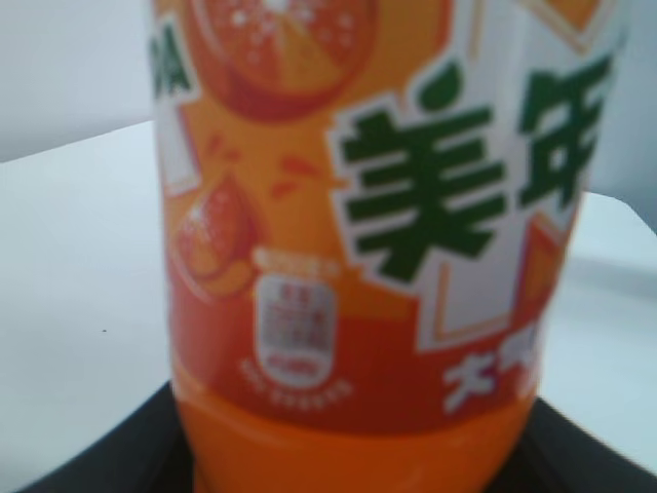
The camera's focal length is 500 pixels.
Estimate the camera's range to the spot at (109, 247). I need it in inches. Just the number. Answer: 11.6
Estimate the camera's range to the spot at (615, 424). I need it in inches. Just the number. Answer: 8.6
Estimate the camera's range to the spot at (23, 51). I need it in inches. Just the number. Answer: 20.1
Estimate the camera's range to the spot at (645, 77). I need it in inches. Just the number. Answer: 22.1
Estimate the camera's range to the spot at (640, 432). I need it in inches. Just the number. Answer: 8.5
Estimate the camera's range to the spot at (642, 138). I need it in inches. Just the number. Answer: 23.6
